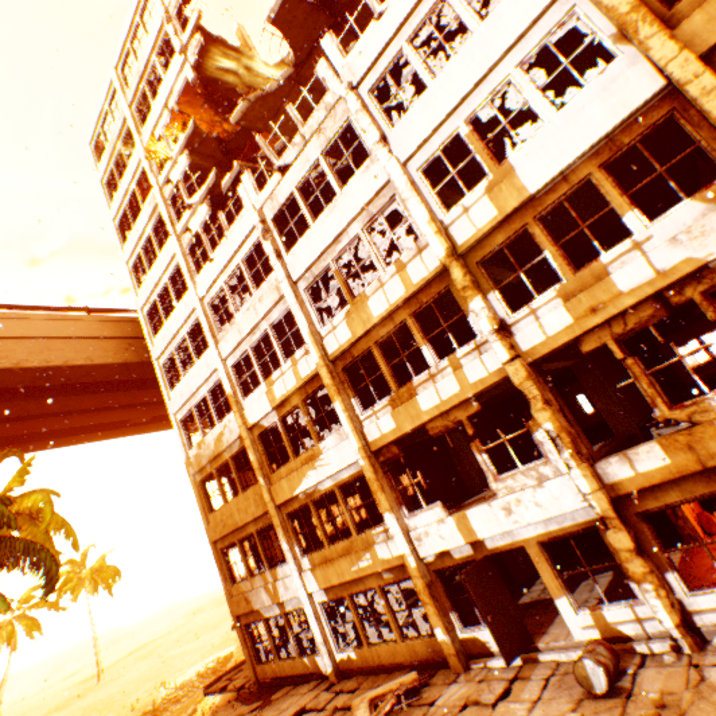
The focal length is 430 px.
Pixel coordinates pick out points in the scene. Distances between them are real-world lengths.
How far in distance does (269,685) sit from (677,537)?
14.7 meters

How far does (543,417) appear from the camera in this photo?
30.1 ft

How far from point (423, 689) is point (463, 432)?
8247 mm

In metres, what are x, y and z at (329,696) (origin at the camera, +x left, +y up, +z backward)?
(0.88, -9.98, -12.53)

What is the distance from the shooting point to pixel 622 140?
8422 millimetres

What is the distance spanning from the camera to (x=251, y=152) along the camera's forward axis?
941 inches

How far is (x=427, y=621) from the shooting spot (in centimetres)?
1442

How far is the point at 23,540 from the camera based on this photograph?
41.3 ft

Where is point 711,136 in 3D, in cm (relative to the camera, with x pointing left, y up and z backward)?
(-588, 369, -765)

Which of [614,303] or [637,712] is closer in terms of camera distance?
[637,712]

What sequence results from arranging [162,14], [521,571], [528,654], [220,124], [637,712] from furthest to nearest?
[220,124], [162,14], [521,571], [528,654], [637,712]

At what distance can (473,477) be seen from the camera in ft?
50.0

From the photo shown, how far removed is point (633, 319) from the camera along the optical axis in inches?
332

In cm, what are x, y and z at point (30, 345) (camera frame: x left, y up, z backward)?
(1581, 61, -1977)

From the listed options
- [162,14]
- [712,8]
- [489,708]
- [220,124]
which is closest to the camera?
[712,8]

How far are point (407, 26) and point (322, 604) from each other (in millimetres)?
17042

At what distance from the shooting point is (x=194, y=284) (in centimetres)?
1803

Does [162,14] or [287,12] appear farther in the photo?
[162,14]

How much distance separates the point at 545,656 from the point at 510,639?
0.72 meters

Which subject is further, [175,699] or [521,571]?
[175,699]

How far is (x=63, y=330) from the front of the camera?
21100 mm

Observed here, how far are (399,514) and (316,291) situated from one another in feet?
25.9

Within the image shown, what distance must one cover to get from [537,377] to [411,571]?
602cm
